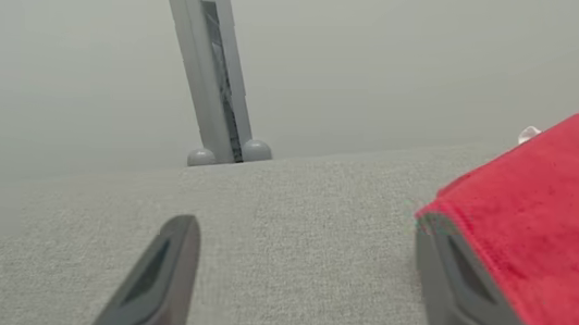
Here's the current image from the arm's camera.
the spot at (x=328, y=30) depth: 66.4 cm
farther from viewpoint the spot at (x=450, y=321) vs the spot at (x=245, y=153): the spot at (x=245, y=153)
sensor-to-spot at (x=552, y=84) distance: 67.8 cm
depth excess of the spot at (x=54, y=210) over the spot at (x=434, y=261): 28.4 cm
the spot at (x=562, y=54) depth from viewpoint: 65.9 cm
